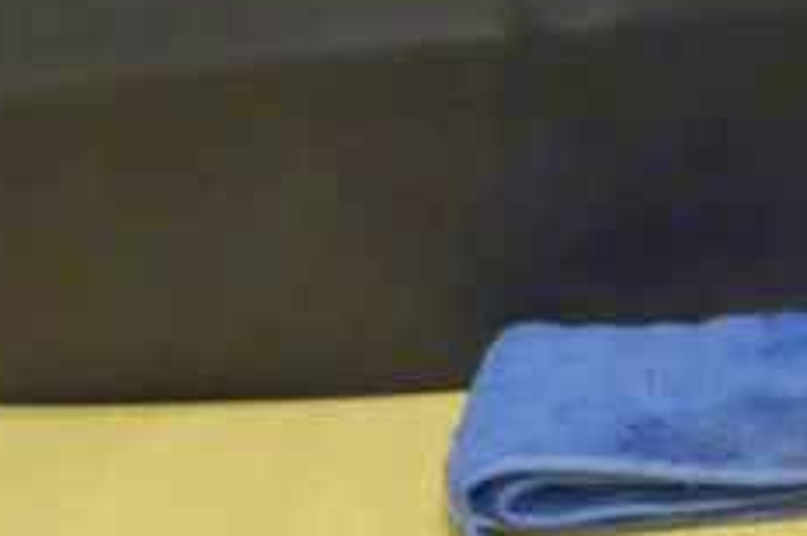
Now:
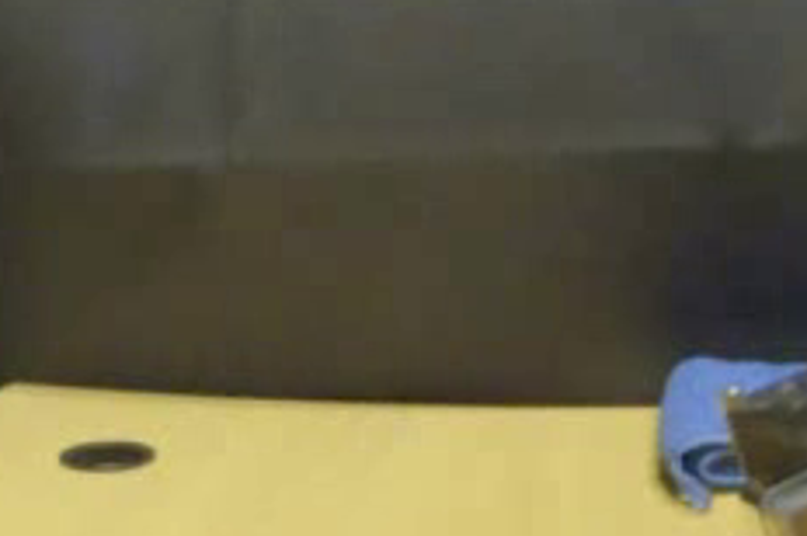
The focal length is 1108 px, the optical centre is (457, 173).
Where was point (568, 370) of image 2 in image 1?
[369, 349]
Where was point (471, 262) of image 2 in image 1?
[205, 219]
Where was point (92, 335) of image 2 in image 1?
out of view
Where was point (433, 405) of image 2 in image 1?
[190, 405]
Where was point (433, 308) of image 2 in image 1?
[167, 281]
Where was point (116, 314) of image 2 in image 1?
out of view
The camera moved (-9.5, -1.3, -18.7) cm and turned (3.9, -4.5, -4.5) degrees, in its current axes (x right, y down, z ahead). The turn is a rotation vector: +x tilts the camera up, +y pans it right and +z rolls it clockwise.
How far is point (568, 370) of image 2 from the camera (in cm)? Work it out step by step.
Match in image 1: (369, 349)
Lens distortion: too large to triangulate
Depth ≈ 74.8 cm
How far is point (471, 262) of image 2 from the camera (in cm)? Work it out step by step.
Match in image 1: (205, 219)
Lens distortion: too large to triangulate
Depth ≈ 73.3 cm
